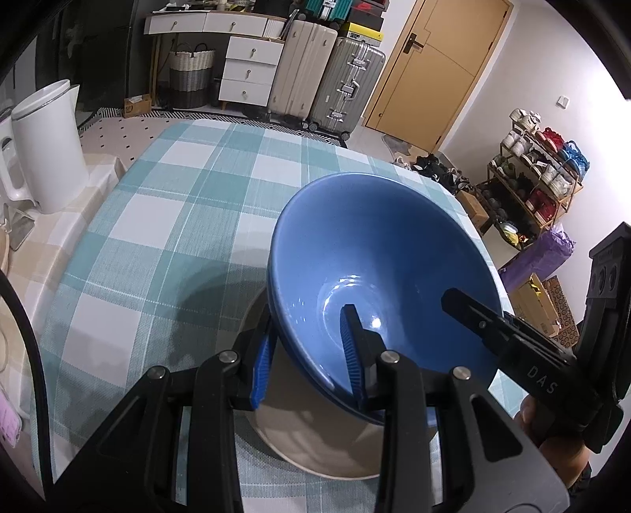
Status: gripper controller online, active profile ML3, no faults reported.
### Pixel (424, 341) farther than pixel (489, 314) by (cm)? Digits only.
4.3

### delta depth the teal-and-white checked tablecloth at pixel (178, 205) vs pixel (362, 233) (cm)? Digits only.
9.3

### How far away from the viewer does the beige plate at pixel (315, 442) sit (cm)? Digits only.
15.7

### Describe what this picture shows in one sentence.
A black gripper is at a blue bowl tilted over a pale plate on a checked tablecloth, with suitcases, a door and a shoe rack in the background.

### The teal-and-white checked tablecloth at pixel (178, 205) from the beige plate at pixel (315, 442), distance (cm)? Digits only.
31.7

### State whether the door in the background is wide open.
No, the door is closed.

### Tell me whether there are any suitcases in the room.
Yes, there are suitcases standing in the background.

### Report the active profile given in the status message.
The active profile is ML3.

